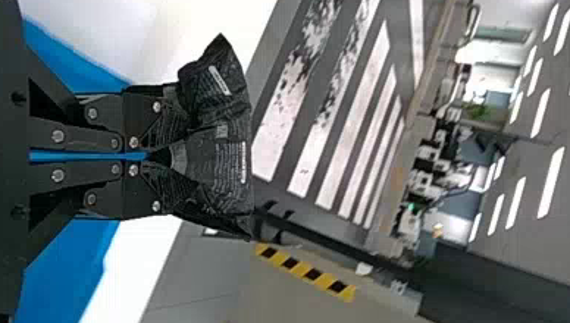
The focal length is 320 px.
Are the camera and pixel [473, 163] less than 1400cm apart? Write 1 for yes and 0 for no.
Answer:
1
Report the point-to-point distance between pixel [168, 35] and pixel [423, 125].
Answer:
700cm.
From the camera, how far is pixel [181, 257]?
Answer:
175cm.
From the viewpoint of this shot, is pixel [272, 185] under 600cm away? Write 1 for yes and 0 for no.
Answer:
1
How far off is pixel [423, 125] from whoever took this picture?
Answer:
668cm.
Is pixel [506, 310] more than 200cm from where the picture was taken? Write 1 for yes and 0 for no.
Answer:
0
